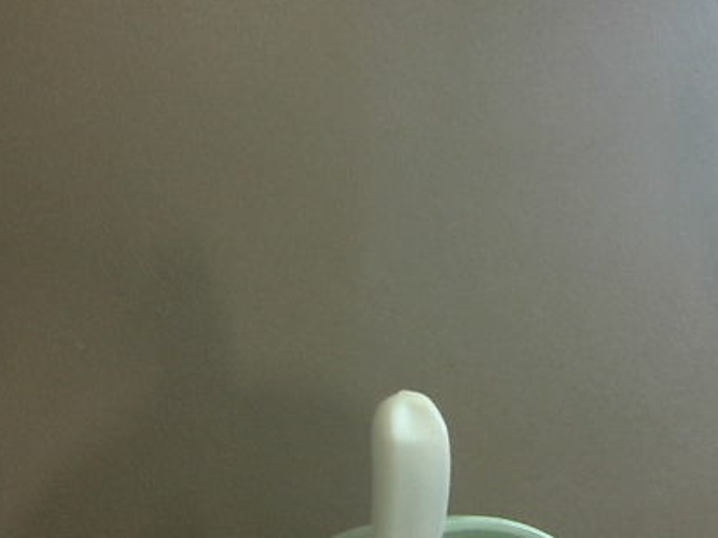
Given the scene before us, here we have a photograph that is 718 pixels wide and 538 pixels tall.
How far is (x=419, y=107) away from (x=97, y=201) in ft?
0.342

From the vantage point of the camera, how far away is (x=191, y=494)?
21.1 centimetres

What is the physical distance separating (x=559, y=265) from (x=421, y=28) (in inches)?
3.73

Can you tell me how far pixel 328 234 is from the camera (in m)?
0.235

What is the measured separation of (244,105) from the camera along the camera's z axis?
224mm

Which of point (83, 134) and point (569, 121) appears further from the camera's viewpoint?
point (569, 121)

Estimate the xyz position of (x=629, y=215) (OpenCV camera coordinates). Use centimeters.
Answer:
(10.3, -2.0, 29.8)

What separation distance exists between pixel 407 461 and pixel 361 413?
0.065 m

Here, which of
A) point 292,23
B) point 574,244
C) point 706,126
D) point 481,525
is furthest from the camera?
point 706,126

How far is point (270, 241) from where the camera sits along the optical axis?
225mm

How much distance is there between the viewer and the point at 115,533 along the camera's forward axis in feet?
0.662

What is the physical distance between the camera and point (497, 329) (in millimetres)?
263

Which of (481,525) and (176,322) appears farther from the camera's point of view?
(176,322)

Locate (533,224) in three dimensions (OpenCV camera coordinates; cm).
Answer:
(6.0, -1.5, 27.4)

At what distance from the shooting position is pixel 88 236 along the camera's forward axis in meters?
0.202

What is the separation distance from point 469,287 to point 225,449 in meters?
0.093

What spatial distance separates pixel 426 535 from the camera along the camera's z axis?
177mm

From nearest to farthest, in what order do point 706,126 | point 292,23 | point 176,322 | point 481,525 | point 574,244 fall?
point 481,525, point 176,322, point 292,23, point 574,244, point 706,126

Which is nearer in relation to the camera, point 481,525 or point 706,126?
point 481,525

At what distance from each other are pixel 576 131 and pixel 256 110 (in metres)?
0.124

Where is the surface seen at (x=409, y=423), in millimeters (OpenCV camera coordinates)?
(11, 34, 175)

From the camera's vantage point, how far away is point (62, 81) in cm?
20.1

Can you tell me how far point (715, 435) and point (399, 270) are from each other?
161 millimetres
